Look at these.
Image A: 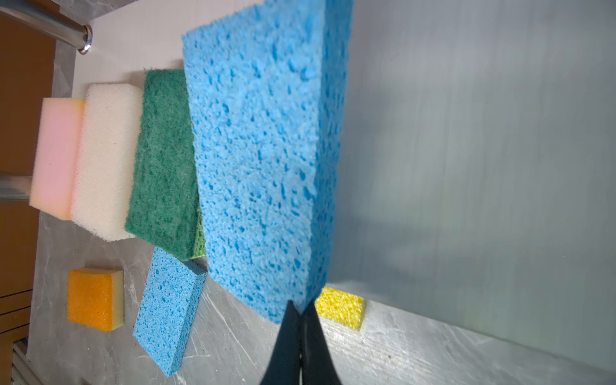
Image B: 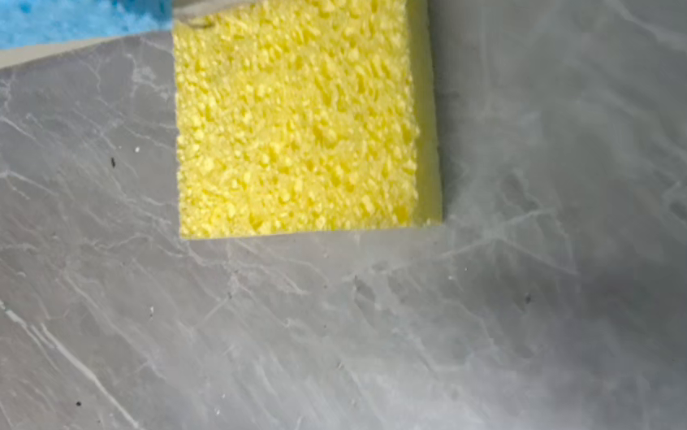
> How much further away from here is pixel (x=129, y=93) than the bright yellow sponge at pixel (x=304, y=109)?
5.6 cm
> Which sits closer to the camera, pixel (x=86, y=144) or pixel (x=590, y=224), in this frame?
pixel (x=590, y=224)
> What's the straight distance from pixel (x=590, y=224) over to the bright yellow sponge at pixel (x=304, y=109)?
7.7 cm
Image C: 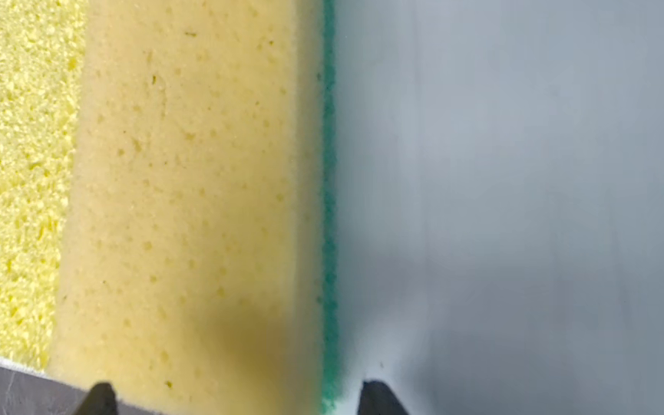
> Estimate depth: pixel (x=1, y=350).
14.5 cm
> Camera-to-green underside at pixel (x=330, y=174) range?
12.3 cm
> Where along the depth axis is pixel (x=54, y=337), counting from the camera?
12.9 cm
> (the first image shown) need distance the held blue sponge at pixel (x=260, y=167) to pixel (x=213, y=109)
3.2 cm
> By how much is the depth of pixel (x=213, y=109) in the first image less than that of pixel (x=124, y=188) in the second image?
11.3 cm
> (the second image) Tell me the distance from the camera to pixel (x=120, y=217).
20.5 cm
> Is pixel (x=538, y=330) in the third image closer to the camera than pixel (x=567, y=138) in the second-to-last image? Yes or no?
yes
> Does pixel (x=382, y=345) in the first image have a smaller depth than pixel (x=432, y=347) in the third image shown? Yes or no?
no
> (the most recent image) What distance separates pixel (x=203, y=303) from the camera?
11.1 cm
